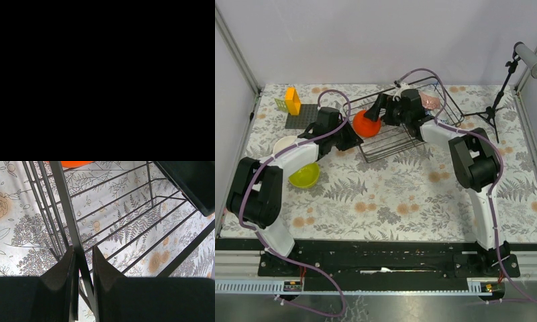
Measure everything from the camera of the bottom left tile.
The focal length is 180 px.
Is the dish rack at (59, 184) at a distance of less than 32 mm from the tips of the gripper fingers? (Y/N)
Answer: N
